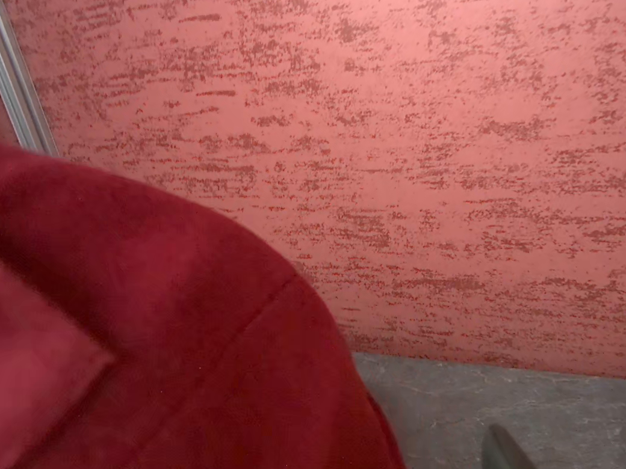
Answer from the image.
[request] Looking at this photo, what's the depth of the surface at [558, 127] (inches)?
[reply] The surface at [558, 127] is at a depth of 16.0 in.
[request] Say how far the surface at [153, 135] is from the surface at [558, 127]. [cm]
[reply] Taking depth into account, the surface at [153, 135] and the surface at [558, 127] are 56.3 cm apart.
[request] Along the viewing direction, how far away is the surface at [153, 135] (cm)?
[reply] In camera coordinates, the surface at [153, 135] has a depth of 65.3 cm.
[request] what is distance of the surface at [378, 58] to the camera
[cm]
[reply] In this image, the depth of the surface at [378, 58] is roughly 45.9 cm.
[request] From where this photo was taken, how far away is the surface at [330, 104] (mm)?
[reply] The z-distance from the camera to the surface at [330, 104] is 507 mm.
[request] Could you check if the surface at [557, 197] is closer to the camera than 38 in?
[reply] yes
